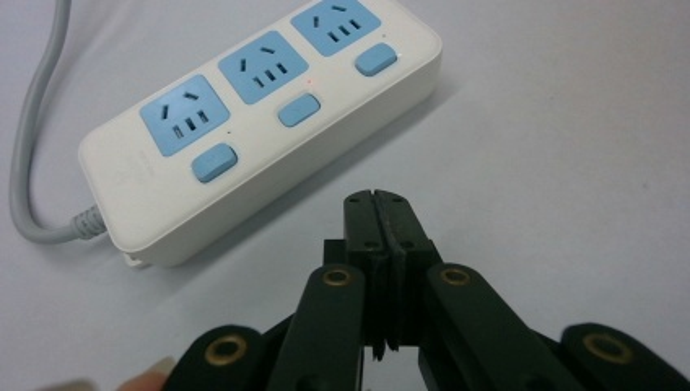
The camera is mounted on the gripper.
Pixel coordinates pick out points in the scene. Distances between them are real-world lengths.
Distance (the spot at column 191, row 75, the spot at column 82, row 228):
8.5 cm
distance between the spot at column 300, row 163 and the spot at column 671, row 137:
17.3 cm
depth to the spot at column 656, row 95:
17.3 cm
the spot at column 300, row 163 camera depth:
15.7 cm
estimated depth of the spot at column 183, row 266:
16.2 cm
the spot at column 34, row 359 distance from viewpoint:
15.2 cm
